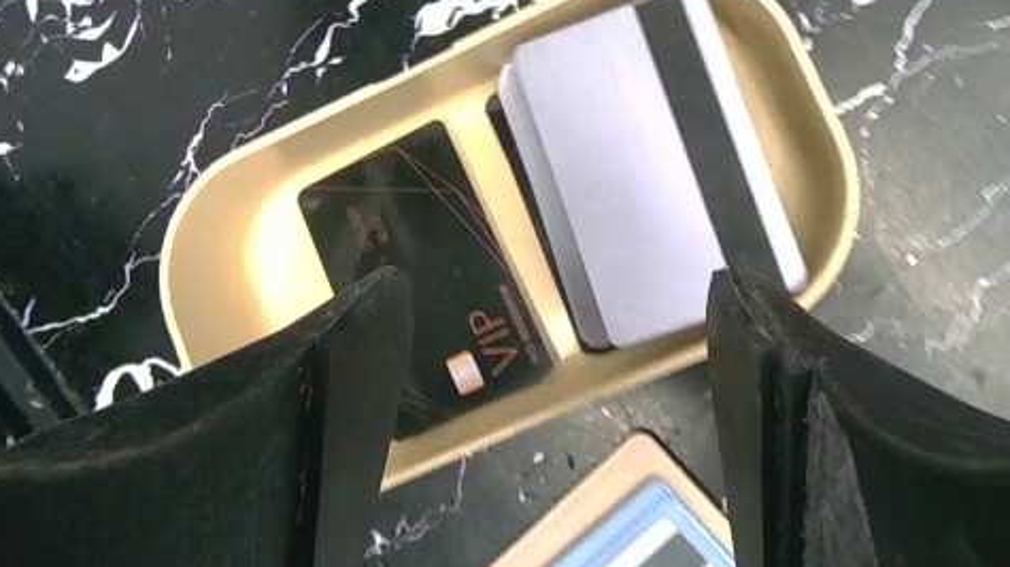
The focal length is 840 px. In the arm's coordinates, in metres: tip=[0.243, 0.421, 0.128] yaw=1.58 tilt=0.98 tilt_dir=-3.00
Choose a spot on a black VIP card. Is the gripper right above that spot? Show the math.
Black VIP card: at (400, 207)
Going straight down, the gripper lands at: (620, 275)
Gap right in the image ≈ -0.072 m
Gap up in the image ≈ 0.021 m
Image right, in the arm's axes = (cos(yaw), sin(yaw)) = (cos(1.58), sin(1.58)) = (-0.009, 1.000)
Image up, in the arm's axes = (-sin(yaw), cos(yaw)) = (-1.000, -0.009)
Move = gap right × image right + gap up × image up = -0.072 × (-0.009, 1.000) + 0.021 × (-1.000, -0.009) = (-0.020, -0.072) m
Goal = tip + move = (0.243, 0.421) + (-0.020, -0.072) = (0.223, 0.349) m
Length of the move = √((-0.020)² + (-0.072)²) = 0.075 m
Lined up (within 0.02 m)? 0.075 ≥ 0.02, so no
